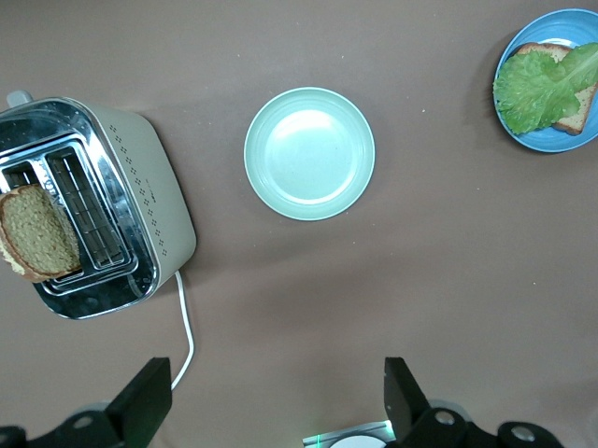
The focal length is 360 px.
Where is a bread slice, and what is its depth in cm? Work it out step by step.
Position in the image: (38, 240)
Edge pixels: (23, 186), (46, 279)
Span in the image = √((46 - 23)² + (279 - 186)²) = 96 px
Actual span ≈ 10.7 cm
Distance = focal length × actual span / span in the image = 360 × 10.7 / 96 = 40.1 cm
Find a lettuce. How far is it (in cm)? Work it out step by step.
Position in the image: (536, 88)
Edge pixels: (542, 52), (555, 121)
Span in the image = √((555 - 542)² + (121 - 52)²) = 70 px
Actual span ≈ 10.0 cm
Distance = focal length × actual span / span in the image = 360 × 10.0 / 70 = 51.4 cm
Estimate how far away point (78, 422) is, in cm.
10.3
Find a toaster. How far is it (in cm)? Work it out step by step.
Position in the image: (96, 158)
Edge pixels: (56, 97), (131, 304)
Span in the image = √((131 - 56)² + (304 - 97)²) = 220 px
Actual span ≈ 24.5 cm
Distance = focal length × actual span / span in the image = 360 × 24.5 / 220 = 40.1 cm
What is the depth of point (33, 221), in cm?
39.6
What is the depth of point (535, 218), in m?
0.60
